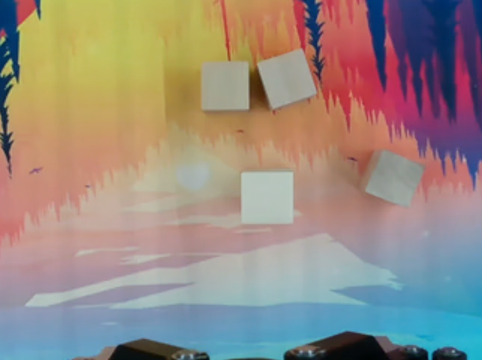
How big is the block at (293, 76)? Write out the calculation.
Actual size ~ 3.1 cm
Opposite edges: (263, 87), (310, 71)
Size in the image = sqrt((310 - 263)**2 + (87 - 71)**2) = 50 px
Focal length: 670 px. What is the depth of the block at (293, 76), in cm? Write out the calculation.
Depth = focal length * actual size / size in the image = 670 * 3.1 / 50 = 41.5 cm
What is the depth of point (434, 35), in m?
0.448
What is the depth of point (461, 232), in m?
0.452
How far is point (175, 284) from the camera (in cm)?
44.9
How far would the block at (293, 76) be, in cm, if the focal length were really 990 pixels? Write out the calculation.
Depth = focal length * actual size / size in the image = 990 * 3.1 / 50 = 61.4 cm
